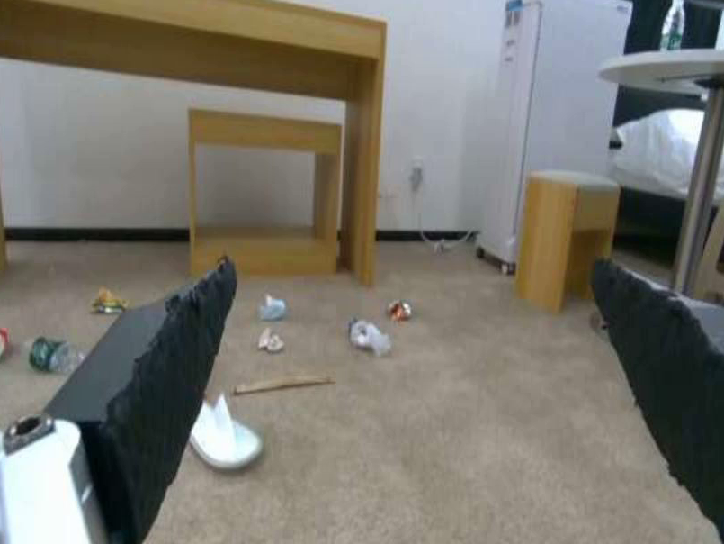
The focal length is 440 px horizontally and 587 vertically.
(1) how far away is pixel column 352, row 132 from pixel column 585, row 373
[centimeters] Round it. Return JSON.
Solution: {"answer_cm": 115}
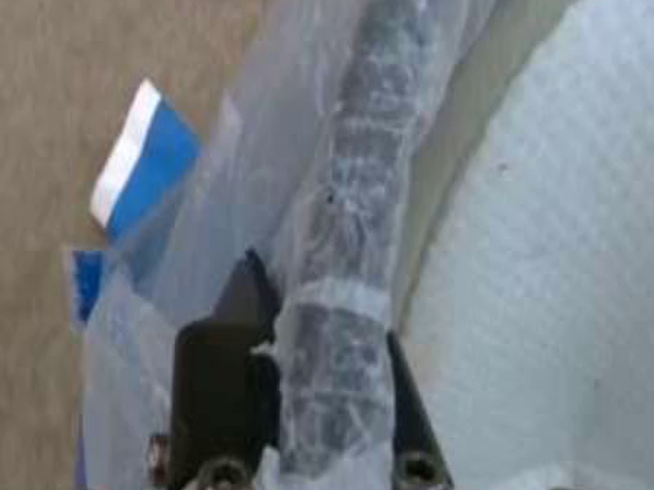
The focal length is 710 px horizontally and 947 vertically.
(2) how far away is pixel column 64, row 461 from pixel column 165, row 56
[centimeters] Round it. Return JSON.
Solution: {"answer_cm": 20}
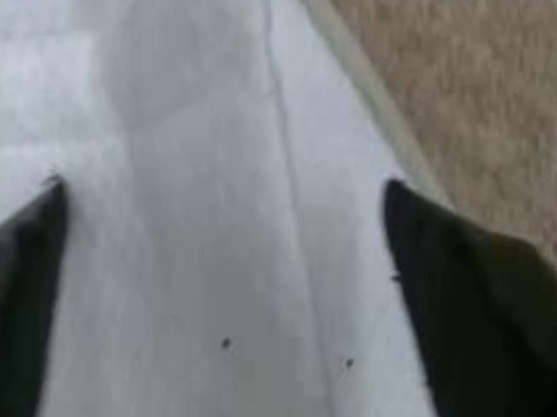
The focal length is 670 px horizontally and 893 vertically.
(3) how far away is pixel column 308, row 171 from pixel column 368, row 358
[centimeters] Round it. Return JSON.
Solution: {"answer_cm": 3}
